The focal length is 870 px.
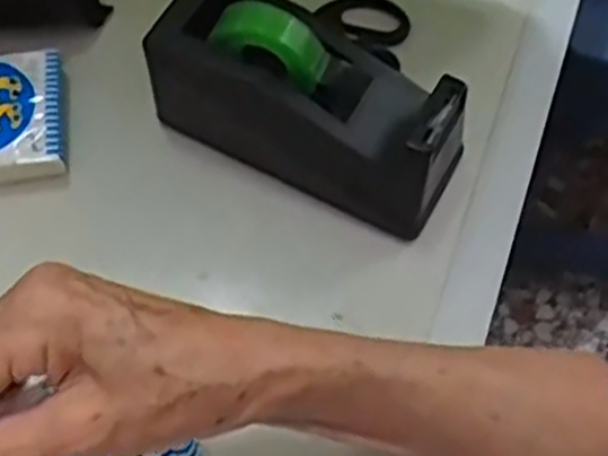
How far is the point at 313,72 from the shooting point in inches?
15.44

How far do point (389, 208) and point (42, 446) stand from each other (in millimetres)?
201

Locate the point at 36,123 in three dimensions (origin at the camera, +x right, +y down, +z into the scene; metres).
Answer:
(-0.135, -0.053, 0.431)

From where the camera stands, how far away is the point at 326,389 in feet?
0.993

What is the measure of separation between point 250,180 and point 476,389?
0.555ft

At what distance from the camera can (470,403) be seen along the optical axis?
0.322 meters

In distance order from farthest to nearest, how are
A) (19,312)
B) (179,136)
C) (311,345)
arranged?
(179,136), (311,345), (19,312)

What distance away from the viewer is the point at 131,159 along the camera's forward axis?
44.6cm

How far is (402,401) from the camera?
312 millimetres

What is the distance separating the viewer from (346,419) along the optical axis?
0.314 meters

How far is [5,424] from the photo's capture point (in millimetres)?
279

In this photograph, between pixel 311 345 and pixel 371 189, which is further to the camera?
pixel 371 189

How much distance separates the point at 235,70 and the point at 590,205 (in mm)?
887

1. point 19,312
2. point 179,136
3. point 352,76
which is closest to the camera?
point 19,312

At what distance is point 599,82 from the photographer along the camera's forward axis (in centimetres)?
84.0

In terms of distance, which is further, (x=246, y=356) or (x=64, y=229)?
(x=64, y=229)

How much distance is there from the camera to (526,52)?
484 mm

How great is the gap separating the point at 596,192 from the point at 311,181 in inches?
32.95

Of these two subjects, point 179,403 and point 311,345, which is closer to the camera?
point 179,403

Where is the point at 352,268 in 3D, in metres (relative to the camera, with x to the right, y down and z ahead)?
(0.024, 0.020, 0.427)

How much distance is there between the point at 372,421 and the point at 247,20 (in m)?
0.184

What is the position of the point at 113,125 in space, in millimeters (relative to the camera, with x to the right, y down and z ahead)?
(-103, -55, 463)

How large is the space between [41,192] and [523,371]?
25.4 centimetres
